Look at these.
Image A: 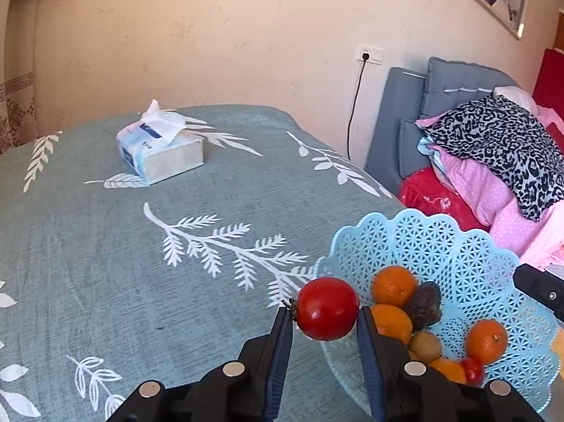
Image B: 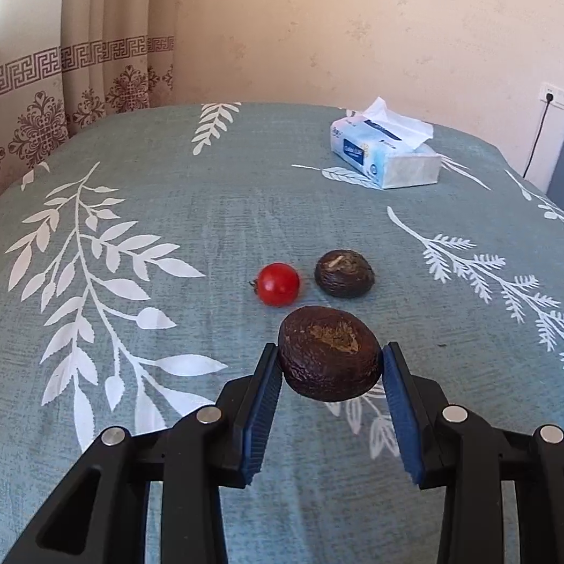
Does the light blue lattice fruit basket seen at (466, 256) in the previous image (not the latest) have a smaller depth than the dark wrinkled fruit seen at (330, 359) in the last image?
No
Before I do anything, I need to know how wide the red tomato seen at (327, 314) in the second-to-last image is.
Approx. 2.7 cm
